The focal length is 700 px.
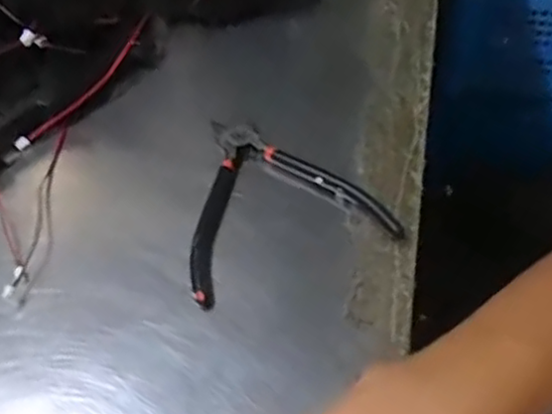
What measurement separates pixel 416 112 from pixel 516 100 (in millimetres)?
791

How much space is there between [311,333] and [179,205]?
4.93 inches

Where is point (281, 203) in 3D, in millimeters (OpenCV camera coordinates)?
(3, -2, 454)

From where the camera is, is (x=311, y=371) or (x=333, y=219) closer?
(x=311, y=371)

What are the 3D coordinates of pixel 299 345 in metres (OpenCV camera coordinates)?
(0.013, 0.078, 0.391)

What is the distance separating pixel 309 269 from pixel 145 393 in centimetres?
12.2

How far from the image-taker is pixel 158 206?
460mm

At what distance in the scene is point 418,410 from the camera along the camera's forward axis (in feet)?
0.856

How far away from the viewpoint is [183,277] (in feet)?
1.370

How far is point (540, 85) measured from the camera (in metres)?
1.207

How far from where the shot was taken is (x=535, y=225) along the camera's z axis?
1.264 m

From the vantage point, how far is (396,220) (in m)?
0.435

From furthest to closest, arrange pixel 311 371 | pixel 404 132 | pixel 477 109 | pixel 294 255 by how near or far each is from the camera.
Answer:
pixel 477 109, pixel 404 132, pixel 294 255, pixel 311 371

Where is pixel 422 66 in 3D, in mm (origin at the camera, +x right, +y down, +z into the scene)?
(107, -102, 531)

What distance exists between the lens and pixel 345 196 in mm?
453

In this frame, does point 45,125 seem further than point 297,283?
Yes

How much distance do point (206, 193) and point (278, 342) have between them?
117 millimetres

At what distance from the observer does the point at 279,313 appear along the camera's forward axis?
1.326ft

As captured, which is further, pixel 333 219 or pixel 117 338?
pixel 333 219

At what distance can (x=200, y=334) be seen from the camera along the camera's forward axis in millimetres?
396

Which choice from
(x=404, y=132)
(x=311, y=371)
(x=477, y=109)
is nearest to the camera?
(x=311, y=371)

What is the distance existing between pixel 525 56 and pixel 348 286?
0.899 meters

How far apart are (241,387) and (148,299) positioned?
8.0cm
